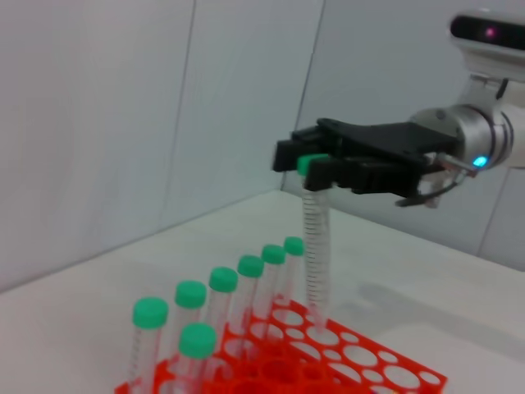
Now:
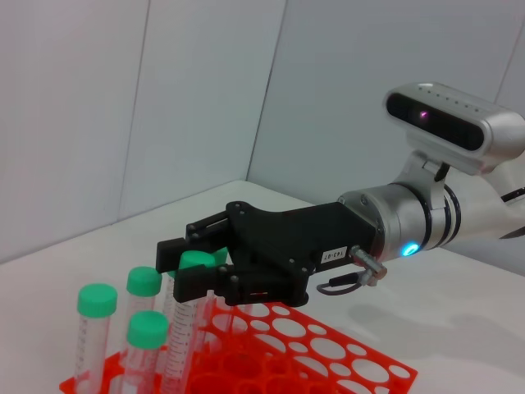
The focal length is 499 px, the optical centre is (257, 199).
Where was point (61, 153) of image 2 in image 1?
[108, 171]
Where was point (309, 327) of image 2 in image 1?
[341, 334]
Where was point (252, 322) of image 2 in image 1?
[287, 331]
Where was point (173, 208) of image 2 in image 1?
[210, 219]
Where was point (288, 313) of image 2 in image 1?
[320, 321]
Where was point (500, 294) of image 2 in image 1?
out of view
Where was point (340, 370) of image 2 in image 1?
[372, 377]
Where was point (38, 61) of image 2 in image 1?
[88, 88]
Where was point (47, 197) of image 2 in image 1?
[96, 212]
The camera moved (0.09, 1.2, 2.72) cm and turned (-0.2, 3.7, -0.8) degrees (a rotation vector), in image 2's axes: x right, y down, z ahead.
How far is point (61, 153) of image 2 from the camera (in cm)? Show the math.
In image 1: (108, 171)
Lens distortion: small
Without the rotation = (108, 171) rotated by (0.2, -3.7, 0.8) degrees = (73, 166)
Disparity in y = 166 - 153 = 13 px
Pixels from centre = 166 - 199 = -33 px
Depth = (focal length * move down - pixels from centre * move ahead) / disparity = (499 * 1.2 - (-33) * 2.72) / 13 = (598.8 - (-89.76)) / 13 = 688.56 / 13 = 53.0 cm
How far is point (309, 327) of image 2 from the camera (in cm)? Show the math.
In image 1: (341, 334)
Lens distortion: small
Without the rotation = (341, 334) rotated by (0.2, -3.7, 0.8) degrees = (306, 332)
Disparity in y = 332 - 327 = 5 px, too small to triangulate
Depth by eye ≈ 43.6 cm
